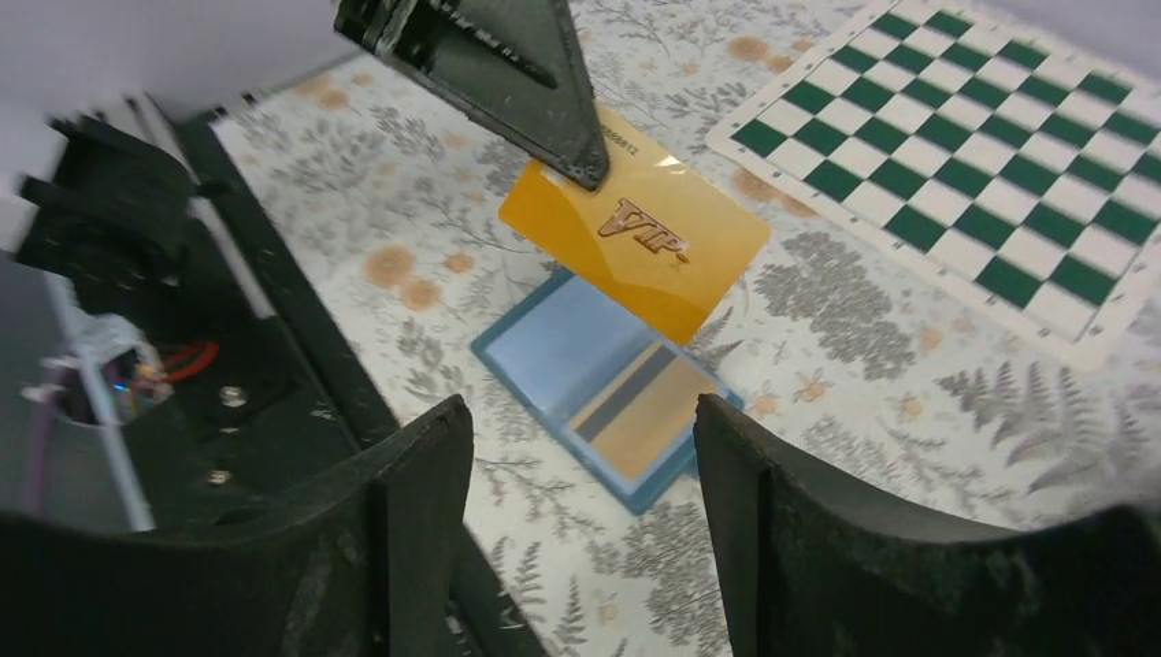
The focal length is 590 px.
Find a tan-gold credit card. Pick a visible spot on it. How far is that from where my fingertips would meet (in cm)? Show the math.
Where the fingertips would meet: pixel (582, 408), depth ≈ 14.9 cm
Tan-gold credit card: pixel (651, 236), depth ≈ 21.1 cm
Forward = object depth − fingertip depth = 21.1 − 14.9 = 6.2 cm
Right of the fingertips ≈ 2.4 cm
Down from the fingertips ≈ -5.4 cm
Total distance = √(forward² + right² + down²) = √(6.2² + 2.4² + (-5.4)²) = 8.6 cm
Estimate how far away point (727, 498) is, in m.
0.116
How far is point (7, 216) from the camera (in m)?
0.298
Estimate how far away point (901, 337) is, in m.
0.407
